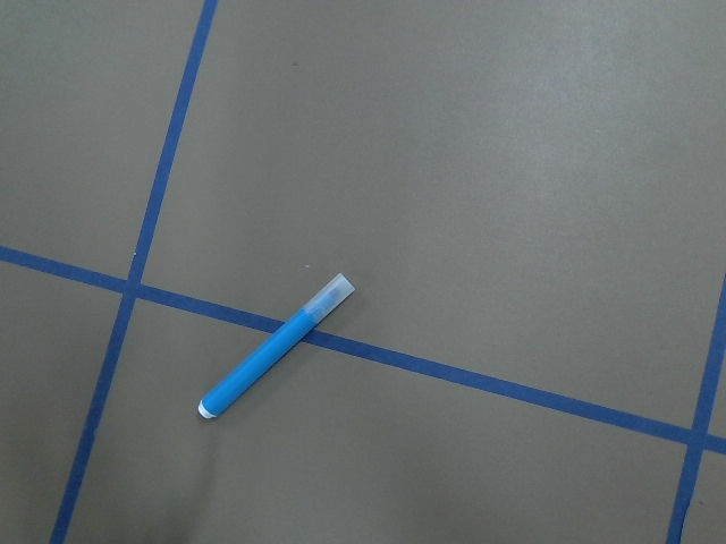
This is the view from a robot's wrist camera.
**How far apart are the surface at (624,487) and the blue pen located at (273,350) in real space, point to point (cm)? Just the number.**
24.4

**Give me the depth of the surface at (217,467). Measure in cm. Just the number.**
35.6

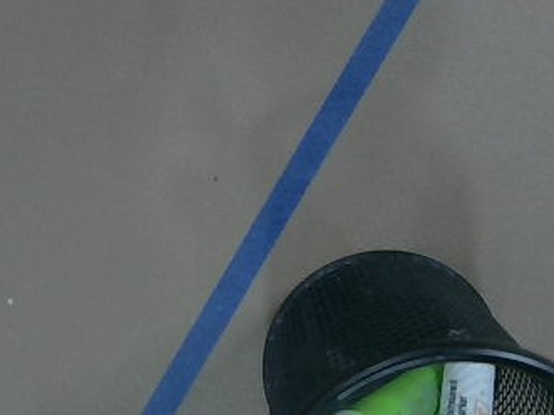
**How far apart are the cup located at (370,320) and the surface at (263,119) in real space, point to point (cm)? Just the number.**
8.0

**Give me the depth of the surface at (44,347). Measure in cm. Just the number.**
26.4

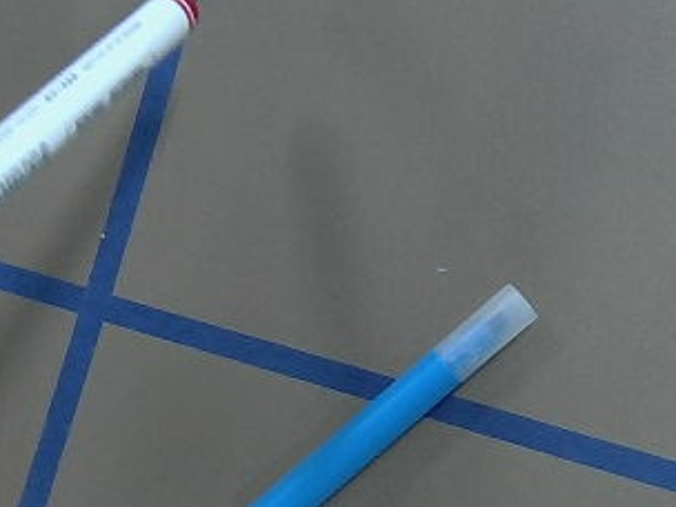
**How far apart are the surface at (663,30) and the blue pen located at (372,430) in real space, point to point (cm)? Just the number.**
17.3

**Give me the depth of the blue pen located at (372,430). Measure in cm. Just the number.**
34.4

